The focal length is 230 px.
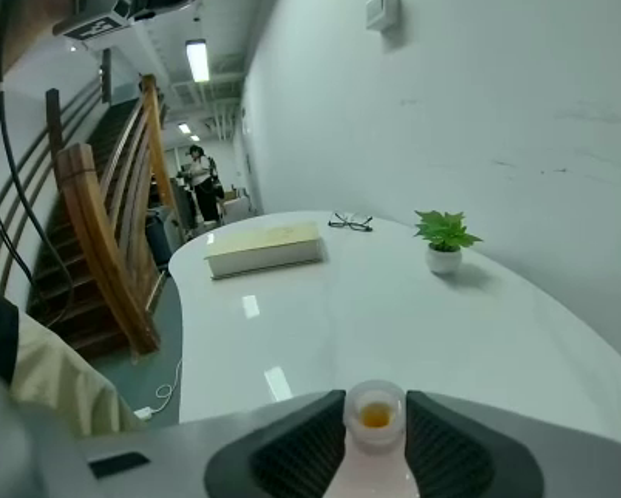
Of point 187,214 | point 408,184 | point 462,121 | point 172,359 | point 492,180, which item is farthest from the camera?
point 187,214

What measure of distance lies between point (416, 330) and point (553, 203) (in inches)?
11.80

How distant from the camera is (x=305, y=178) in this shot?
138.3 centimetres

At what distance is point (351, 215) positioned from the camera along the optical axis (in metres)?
0.793

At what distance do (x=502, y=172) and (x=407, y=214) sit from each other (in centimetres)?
29.7

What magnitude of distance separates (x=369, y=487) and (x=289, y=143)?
5.542 feet

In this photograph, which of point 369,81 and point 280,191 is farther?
point 280,191

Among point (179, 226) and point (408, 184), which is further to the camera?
point (179, 226)

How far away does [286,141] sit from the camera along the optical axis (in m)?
1.614

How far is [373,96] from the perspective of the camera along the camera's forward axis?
2.049 ft

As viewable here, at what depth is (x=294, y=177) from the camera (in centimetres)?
159.0

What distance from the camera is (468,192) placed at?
0.395m

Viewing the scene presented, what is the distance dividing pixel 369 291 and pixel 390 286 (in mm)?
34

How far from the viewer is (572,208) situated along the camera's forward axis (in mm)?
205

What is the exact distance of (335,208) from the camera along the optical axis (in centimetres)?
104.3

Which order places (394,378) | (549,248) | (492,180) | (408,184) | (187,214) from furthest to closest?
1. (187,214)
2. (408,184)
3. (492,180)
4. (549,248)
5. (394,378)

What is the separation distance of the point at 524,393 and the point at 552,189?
31.0cm

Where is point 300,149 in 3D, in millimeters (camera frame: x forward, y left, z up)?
(1366, 75, 588)

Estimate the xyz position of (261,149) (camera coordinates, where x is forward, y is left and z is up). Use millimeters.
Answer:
(2639, 577, 1123)

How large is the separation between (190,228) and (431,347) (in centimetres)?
474.0

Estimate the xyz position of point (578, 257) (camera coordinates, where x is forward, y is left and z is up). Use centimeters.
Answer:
(20.1, -38.8, -0.1)

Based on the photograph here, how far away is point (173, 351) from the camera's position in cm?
144.5

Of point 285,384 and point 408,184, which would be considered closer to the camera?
point 285,384
